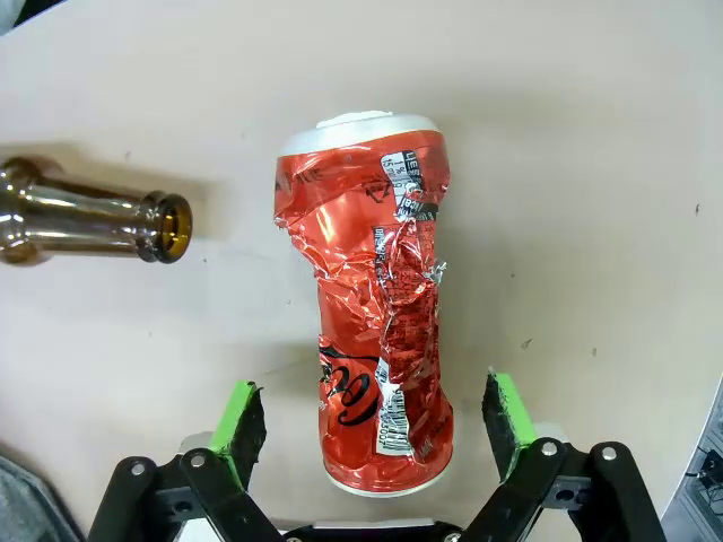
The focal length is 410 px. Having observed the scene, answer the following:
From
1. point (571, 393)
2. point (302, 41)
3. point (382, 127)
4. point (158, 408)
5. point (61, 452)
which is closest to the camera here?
point (382, 127)

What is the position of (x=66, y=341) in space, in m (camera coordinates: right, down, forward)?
(-0.176, 0.037, 0.196)

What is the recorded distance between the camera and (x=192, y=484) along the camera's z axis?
0.079 metres

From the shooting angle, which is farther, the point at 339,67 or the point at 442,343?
the point at 442,343

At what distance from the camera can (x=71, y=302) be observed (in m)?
0.189

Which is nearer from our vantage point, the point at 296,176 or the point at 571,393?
the point at 296,176

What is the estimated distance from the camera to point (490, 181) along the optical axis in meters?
0.152

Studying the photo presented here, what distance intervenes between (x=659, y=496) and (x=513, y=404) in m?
0.180

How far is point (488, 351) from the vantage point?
16.8 centimetres

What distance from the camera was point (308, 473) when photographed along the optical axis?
19.5 centimetres

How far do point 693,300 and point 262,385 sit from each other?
0.213m

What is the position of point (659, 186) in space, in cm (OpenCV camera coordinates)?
(12.9, -4.0, 14.3)

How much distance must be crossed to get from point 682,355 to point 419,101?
17.5cm

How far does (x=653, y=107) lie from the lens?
5.30 inches

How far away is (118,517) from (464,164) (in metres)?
0.158

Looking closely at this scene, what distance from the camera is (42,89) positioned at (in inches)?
6.37

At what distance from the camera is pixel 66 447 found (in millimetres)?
221

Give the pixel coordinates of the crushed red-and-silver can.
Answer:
[379, 329]
